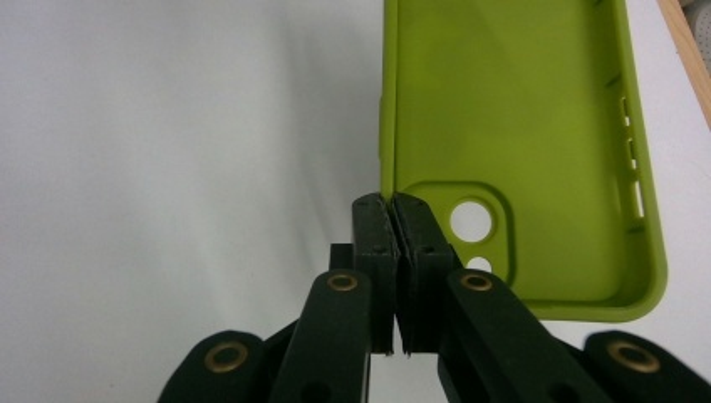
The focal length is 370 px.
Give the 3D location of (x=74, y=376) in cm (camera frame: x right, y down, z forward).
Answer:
(-9.6, 6.0, 12.4)

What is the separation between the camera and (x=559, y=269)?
3.54 inches

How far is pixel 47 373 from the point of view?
0.400 feet

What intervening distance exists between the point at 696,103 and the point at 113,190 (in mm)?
433

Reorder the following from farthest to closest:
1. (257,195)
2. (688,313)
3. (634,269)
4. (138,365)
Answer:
(688,313), (257,195), (138,365), (634,269)

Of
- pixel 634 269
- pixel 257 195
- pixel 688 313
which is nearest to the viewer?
pixel 634 269

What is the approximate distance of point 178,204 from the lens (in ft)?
0.48

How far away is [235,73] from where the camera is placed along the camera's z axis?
166 millimetres

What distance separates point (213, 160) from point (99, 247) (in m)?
0.05

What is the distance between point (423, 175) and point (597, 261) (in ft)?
0.16

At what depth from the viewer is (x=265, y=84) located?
0.558 feet

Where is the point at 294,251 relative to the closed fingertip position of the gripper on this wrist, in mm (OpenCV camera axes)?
(-35, 15, 48)

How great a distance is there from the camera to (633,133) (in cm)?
8.9

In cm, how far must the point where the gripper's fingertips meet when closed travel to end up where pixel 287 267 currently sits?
6.3

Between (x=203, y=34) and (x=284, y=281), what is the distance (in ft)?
0.38

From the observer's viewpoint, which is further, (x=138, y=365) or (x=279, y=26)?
(x=279, y=26)

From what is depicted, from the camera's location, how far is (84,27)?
146mm

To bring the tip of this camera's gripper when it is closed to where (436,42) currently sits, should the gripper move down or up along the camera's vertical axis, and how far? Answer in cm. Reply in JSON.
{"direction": "up", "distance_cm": 5.2}

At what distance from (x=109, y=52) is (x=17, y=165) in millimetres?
55

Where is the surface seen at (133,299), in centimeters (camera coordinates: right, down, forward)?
(-8.2, 3.7, 13.5)

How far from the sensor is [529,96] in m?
0.10

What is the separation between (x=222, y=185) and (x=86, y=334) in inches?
2.81

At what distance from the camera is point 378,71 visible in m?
0.20

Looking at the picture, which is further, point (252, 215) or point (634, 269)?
point (252, 215)

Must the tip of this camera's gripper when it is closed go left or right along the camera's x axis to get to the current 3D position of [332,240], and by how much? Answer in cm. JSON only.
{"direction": "left", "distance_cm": 1.9}

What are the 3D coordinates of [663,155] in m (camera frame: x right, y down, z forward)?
(0.240, -0.035, 0.281)

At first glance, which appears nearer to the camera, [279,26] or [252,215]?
[252,215]
